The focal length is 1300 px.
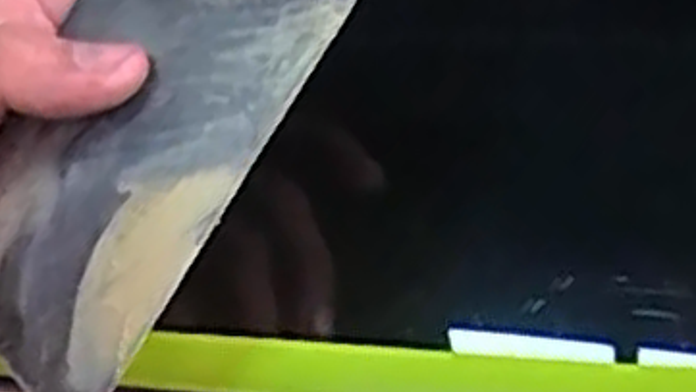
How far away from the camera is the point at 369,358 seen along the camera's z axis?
0.318 metres

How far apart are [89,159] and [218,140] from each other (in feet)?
0.131

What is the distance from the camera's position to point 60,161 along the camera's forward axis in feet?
1.107

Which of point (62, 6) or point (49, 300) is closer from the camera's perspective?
point (49, 300)

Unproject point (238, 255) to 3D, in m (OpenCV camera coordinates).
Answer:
(-0.033, 0.018, 0.393)

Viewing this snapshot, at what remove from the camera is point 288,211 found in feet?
1.310

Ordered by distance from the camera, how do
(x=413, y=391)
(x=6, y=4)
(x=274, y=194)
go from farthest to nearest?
(x=274, y=194)
(x=6, y=4)
(x=413, y=391)

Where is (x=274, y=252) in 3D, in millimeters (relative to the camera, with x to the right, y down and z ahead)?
(-22, 17, 392)

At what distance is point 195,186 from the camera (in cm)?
31.0

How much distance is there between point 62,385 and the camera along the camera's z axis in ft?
1.018

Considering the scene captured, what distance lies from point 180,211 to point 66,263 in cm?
3.6

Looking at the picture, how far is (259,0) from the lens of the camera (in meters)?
0.324

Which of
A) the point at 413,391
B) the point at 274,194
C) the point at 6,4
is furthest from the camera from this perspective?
the point at 274,194

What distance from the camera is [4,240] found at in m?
0.338

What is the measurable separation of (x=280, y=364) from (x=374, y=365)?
2.5 cm

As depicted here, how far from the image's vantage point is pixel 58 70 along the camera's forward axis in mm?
320

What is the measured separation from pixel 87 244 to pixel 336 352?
0.067m

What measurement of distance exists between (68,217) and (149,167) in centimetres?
2.6

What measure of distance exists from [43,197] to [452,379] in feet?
0.381

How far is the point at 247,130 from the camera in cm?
30.9

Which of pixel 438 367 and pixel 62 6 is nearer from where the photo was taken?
pixel 438 367

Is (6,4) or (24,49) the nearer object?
(24,49)

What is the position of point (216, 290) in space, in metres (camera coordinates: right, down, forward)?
(-0.040, 0.029, 0.394)
